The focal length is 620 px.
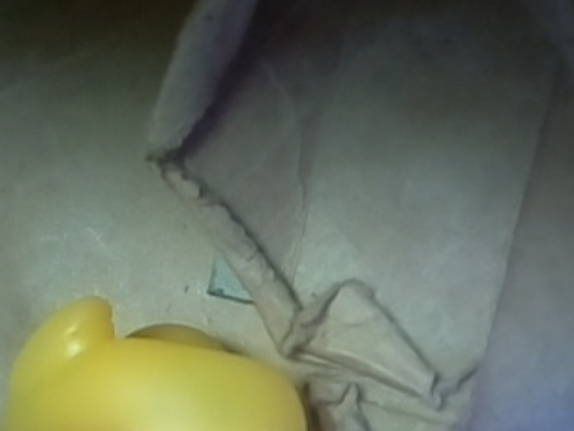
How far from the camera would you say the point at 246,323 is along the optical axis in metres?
0.083

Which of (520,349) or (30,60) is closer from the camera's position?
(520,349)

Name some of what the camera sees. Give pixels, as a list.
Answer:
- small glossy yellow rubber duck [167,422]

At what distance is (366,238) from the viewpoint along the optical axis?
8.3cm

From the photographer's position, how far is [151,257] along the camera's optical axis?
0.291 ft

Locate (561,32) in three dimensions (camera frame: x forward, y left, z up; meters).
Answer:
(0.083, -0.038, 0.026)

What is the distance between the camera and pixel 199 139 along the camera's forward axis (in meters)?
0.089

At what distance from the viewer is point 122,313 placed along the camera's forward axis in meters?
0.088

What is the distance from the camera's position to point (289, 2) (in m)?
0.093

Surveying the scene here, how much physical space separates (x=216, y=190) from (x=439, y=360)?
3.8 cm

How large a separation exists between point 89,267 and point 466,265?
5.2cm

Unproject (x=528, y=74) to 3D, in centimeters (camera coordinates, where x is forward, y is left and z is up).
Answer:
(8.5, -3.3, 2.0)

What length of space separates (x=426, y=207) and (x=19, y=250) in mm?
58

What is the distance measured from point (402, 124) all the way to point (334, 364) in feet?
0.113

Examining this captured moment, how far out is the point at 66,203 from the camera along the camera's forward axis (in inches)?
3.71

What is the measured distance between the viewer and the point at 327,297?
0.267 ft
